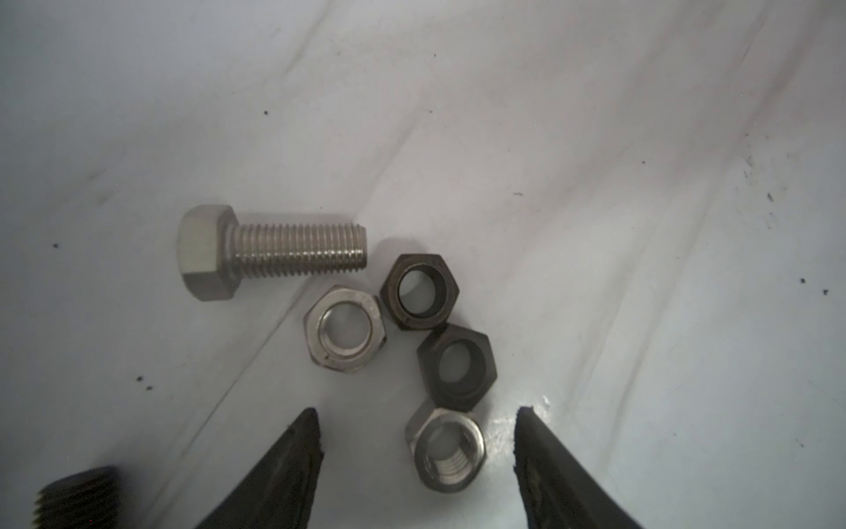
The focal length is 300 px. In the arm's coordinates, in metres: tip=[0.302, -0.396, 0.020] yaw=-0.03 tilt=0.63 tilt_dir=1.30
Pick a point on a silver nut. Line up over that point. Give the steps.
Silver nut: pixel (446, 451)
Spot straight below the gripper: (416, 428)
Error right in the image: about 0.012 m
Error up in the image: about -0.011 m
Image right, in the arm's axes = (cos(yaw), sin(yaw)) = (cos(-0.03), sin(-0.03)) = (1.000, -0.030)
Image up, in the arm's axes = (-sin(yaw), cos(yaw)) = (0.030, 1.000)
Move = error right * image right + error up * image up = 0.012 * (1.000, -0.030) + (-0.011) * (0.030, 1.000) = (0.012, -0.011) m
Goal = tip + move = (0.302, -0.396) + (0.012, -0.011) = (0.314, -0.407) m
Distance to move = sqrt(0.012^2 + (-0.011)^2) = 0.016 m
Lined up to begin with (within 0.02 m)? 0.016 < 0.02, so yes
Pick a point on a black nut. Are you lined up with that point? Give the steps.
Black nut: pixel (457, 362)
Spot straight below the gripper: (416, 428)
Error right in the image: about 0.017 m
Error up in the image: about 0.017 m
Image right, in the arm's axes = (cos(yaw), sin(yaw)) = (cos(-0.03), sin(-0.03)) = (1.000, -0.030)
Image up, in the arm's axes = (-sin(yaw), cos(yaw)) = (0.030, 1.000)
Move = error right * image right + error up * image up = 0.017 * (1.000, -0.030) + 0.017 * (0.030, 1.000) = (0.018, 0.016) m
Goal = tip + move = (0.302, -0.396) + (0.018, 0.016) = (0.320, -0.380) m
Distance to move = sqrt(0.018^2 + 0.016^2) = 0.024 m
Lined up (within 0.02 m)? 0.024 >= 0.02, so no
